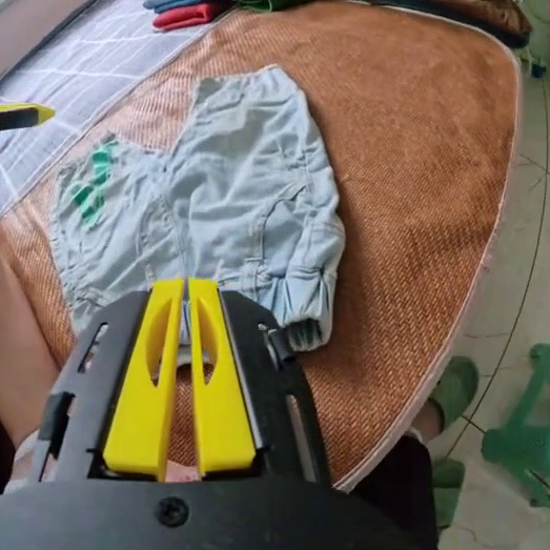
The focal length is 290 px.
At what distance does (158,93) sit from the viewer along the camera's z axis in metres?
0.481

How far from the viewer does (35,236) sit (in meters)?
0.363

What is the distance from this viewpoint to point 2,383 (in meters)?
0.212

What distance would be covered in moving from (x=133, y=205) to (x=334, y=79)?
35.4cm

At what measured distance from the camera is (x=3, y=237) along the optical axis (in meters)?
0.376

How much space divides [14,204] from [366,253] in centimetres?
61.4

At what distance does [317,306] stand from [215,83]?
1.380 feet

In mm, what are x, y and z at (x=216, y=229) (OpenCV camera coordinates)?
(-57, -45, 284)

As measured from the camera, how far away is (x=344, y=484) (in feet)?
0.657

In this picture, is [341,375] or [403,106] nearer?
[341,375]

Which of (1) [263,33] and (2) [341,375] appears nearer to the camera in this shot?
(2) [341,375]

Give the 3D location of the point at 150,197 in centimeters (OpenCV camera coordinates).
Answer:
(-15.1, -10.0, 33.8)

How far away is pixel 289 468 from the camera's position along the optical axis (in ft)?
0.191

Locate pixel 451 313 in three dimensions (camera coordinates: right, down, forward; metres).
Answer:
(0.161, 0.032, 0.247)

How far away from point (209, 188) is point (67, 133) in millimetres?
459

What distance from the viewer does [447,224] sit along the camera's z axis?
0.278m

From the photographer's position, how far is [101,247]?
0.322 metres

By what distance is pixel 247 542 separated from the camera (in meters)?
0.039

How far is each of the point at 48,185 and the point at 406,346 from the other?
59.5cm

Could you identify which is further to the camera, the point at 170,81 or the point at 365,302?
the point at 170,81

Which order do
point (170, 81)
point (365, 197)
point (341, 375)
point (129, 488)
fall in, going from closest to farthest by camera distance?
point (129, 488)
point (341, 375)
point (365, 197)
point (170, 81)

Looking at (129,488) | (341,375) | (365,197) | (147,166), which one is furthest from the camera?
(147,166)

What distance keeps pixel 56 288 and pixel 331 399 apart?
35.1 centimetres
